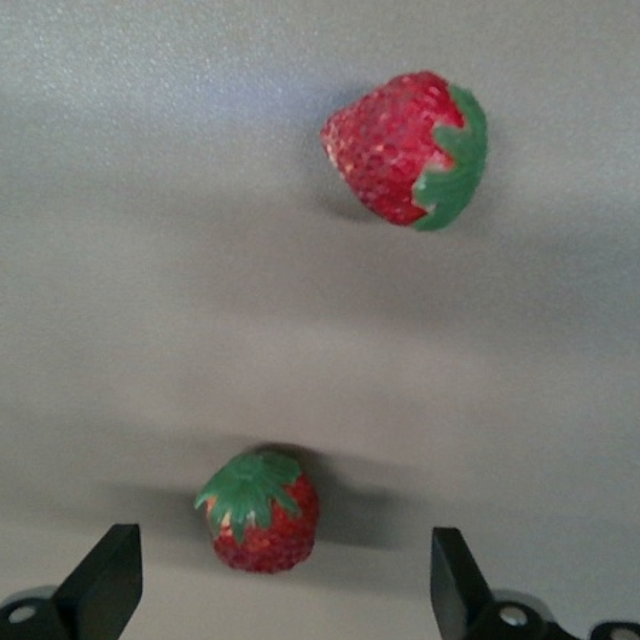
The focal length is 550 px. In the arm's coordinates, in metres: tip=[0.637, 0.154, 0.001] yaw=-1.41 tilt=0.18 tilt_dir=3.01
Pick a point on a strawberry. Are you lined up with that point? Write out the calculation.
Strawberry: pixel (407, 148)
Spot straight below the gripper: (291, 543)
Error right in the image: about 0.028 m
Error up in the image: about 0.110 m
Image right, in the arm's axes = (cos(yaw), sin(yaw)) = (cos(-1.41), sin(-1.41)) = (0.160, -0.987)
Image up, in the arm's axes = (-sin(yaw), cos(yaw)) = (0.987, 0.160)
Move = error right * image right + error up * image up = 0.028 * (0.160, -0.987) + 0.110 * (0.987, 0.160) = (0.113, -0.010) m
Goal = tip + move = (0.637, 0.154) + (0.113, -0.010) = (0.750, 0.144) m
Length of the move = sqrt(0.113^2 + (-0.010)^2) = 0.113 m
Lined up (within 0.02 m)? 0.113 >= 0.02, so no
